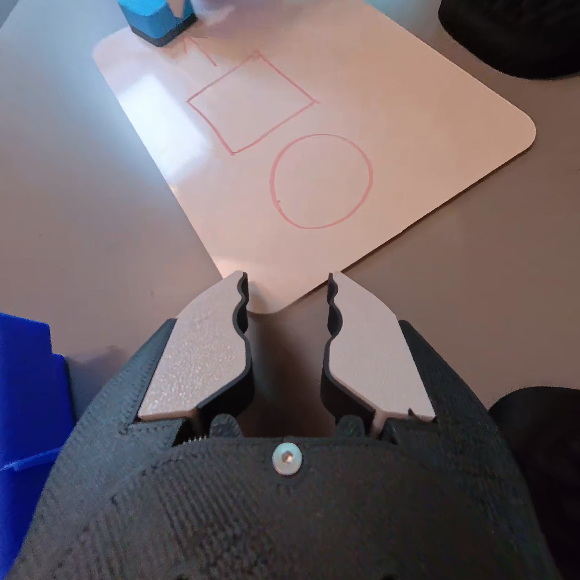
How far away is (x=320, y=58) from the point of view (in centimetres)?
20.4

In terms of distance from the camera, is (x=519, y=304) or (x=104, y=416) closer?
(x=104, y=416)

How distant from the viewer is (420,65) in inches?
7.53

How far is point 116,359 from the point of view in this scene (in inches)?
5.77

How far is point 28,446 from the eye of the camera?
9.9cm

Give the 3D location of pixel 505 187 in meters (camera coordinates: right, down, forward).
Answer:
(0.137, -0.064, 0.156)

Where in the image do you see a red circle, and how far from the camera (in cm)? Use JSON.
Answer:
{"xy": [321, 181], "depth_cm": 16.9}

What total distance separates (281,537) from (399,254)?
14.3 centimetres

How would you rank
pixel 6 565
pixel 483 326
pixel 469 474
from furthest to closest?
pixel 483 326, pixel 6 565, pixel 469 474

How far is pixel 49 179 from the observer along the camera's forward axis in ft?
0.635

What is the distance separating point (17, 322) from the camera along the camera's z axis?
113 mm

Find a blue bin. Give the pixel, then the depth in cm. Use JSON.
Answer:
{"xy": [25, 409], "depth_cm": 10.3}

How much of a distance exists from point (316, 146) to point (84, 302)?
19.0 centimetres

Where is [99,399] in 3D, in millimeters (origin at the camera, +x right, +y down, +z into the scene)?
(-50, 29, 64)

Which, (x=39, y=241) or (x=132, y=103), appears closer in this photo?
(x=39, y=241)

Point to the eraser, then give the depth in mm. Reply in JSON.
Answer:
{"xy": [154, 16], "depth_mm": 208}

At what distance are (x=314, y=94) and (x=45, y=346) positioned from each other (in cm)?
24.0

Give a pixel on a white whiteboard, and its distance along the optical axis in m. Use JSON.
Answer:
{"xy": [392, 102], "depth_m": 0.183}

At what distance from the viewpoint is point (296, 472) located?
4.9cm

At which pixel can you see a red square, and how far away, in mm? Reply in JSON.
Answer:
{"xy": [250, 102], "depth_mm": 197}

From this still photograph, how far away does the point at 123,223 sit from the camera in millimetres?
175

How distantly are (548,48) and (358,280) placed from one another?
0.207m
